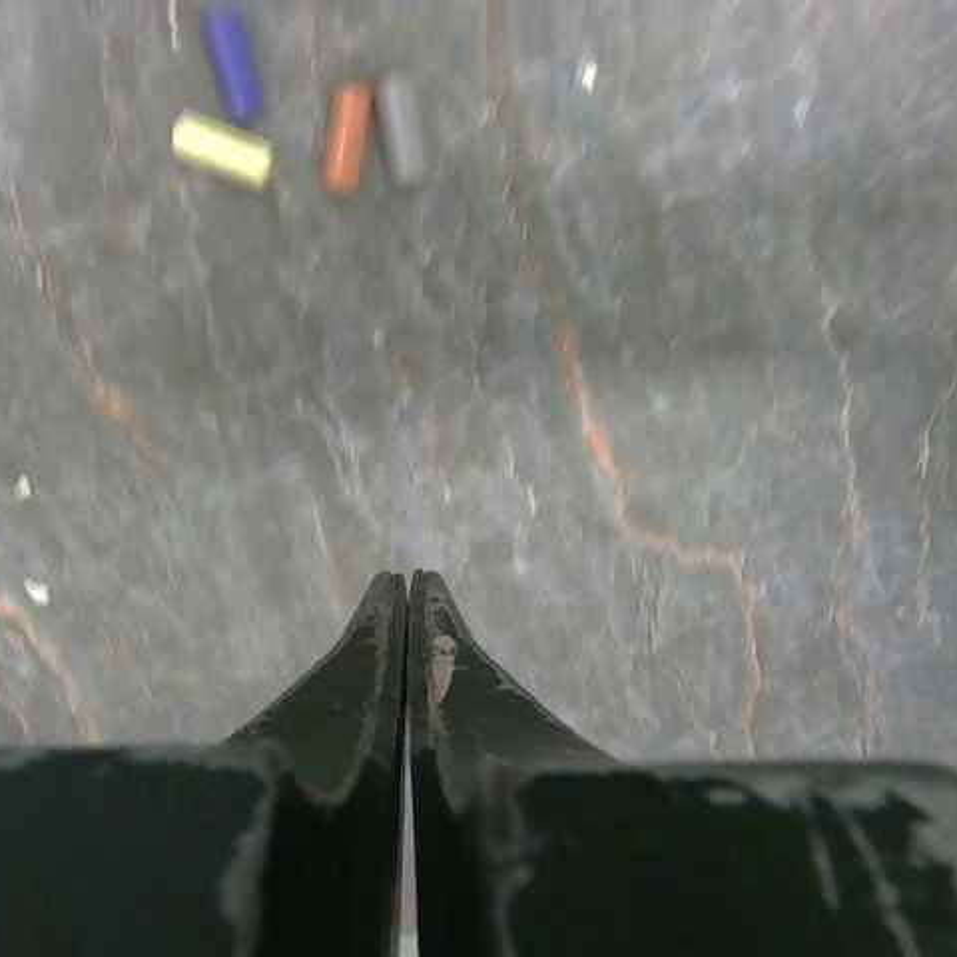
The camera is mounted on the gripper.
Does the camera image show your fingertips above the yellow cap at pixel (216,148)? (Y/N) N.
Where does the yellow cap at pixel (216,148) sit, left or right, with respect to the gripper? I'm going with left.
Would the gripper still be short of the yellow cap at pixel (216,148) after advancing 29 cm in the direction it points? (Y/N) N
